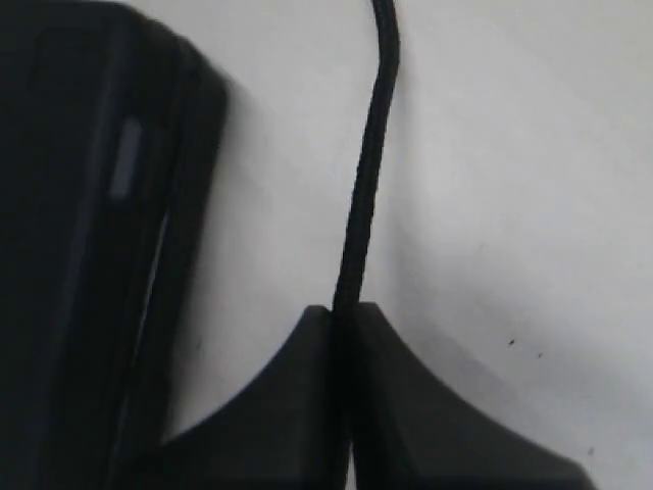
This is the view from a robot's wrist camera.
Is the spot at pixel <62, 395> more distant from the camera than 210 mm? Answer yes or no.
no

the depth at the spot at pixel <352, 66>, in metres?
0.186 m

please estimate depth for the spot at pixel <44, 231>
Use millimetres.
138 mm

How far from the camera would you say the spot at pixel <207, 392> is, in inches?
7.3 in

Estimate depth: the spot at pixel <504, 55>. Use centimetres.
17.3 cm

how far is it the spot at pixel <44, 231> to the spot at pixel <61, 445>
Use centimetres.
5.7 cm

